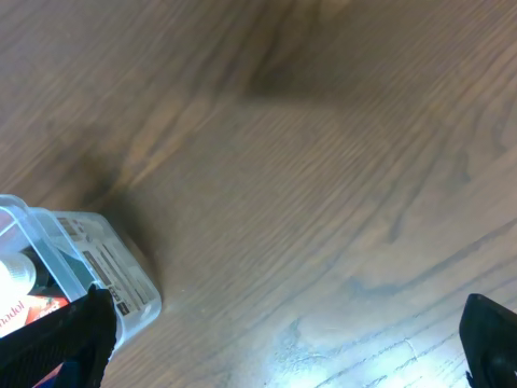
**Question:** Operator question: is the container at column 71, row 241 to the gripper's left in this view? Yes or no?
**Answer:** Yes

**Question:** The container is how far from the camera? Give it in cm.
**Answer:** 24

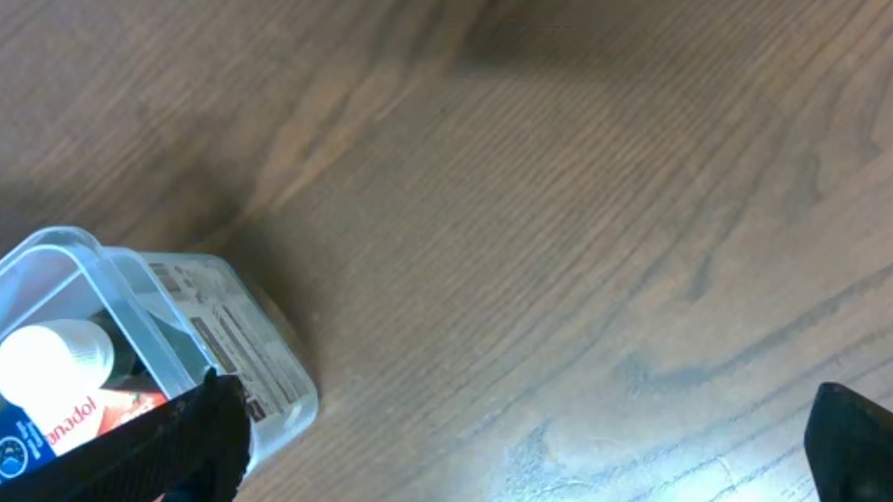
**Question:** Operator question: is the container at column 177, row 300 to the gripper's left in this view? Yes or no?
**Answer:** Yes

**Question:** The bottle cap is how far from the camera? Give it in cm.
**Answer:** 20

